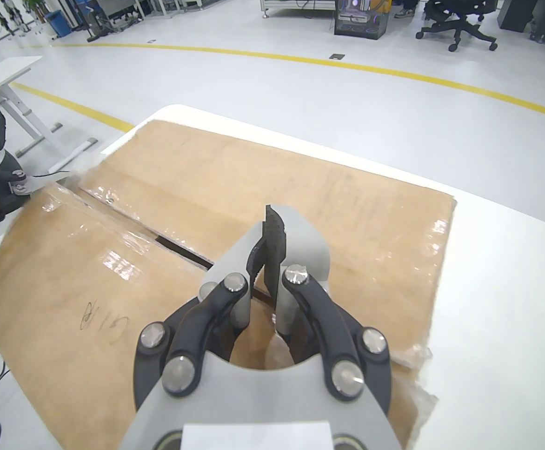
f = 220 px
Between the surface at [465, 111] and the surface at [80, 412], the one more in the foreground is the surface at [80, 412].
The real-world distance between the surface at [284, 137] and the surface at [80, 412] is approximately 47 centimetres.
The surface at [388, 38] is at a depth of 204 centimetres.
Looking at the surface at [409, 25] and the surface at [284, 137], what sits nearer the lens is the surface at [284, 137].
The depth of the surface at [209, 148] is 22 centimetres.
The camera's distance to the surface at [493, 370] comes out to 22 centimetres.
